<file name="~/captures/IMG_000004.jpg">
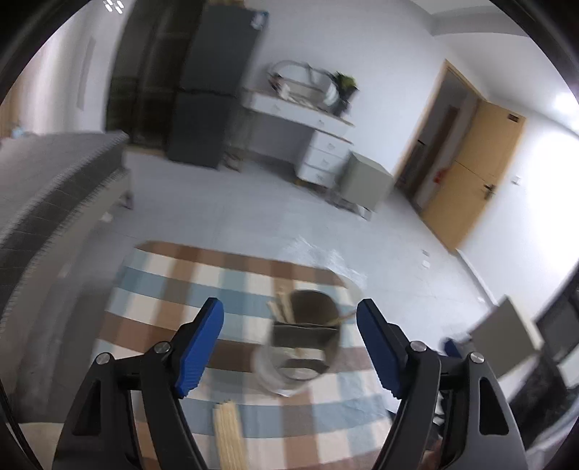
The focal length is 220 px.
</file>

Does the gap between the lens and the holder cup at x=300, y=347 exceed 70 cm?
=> nope
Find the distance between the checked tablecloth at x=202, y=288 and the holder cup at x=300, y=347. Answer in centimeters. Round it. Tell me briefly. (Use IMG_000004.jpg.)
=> Straight line: 26 cm.
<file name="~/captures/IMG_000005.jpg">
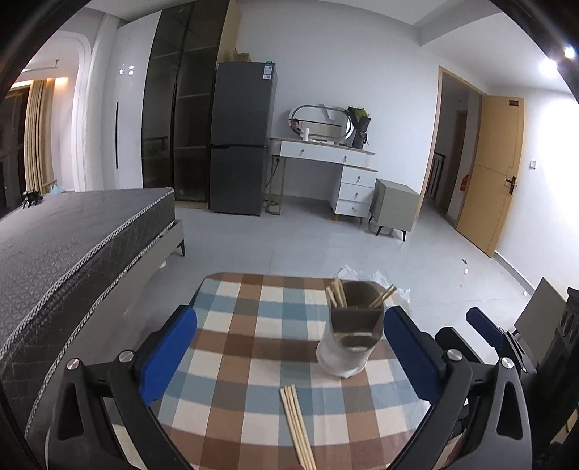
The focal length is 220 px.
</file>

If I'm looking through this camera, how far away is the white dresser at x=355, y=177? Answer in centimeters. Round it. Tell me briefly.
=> Somewhere near 186 cm.
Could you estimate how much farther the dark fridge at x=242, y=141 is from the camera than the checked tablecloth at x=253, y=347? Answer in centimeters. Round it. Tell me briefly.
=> 121 cm.
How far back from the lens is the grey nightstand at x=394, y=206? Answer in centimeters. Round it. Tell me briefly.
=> About 177 cm from the camera.
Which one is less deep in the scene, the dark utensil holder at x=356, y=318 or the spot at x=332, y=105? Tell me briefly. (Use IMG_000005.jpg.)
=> Should be the dark utensil holder at x=356, y=318.
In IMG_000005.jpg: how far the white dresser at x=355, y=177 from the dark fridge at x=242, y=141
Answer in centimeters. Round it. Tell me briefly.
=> 103 cm
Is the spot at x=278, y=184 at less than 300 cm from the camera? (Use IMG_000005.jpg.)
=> yep
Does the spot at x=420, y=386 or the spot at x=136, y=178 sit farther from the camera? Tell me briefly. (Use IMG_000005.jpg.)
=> The spot at x=136, y=178 is further away.
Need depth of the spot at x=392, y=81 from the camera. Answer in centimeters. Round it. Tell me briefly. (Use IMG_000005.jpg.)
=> It's 170 cm away.
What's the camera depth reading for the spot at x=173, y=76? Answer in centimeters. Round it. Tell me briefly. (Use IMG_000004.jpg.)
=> It's 120 cm away.
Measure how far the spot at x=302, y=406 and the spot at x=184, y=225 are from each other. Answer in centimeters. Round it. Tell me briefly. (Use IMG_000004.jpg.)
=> Just about 105 cm.
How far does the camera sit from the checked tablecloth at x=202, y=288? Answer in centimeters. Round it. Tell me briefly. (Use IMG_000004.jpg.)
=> The depth is 47 cm.
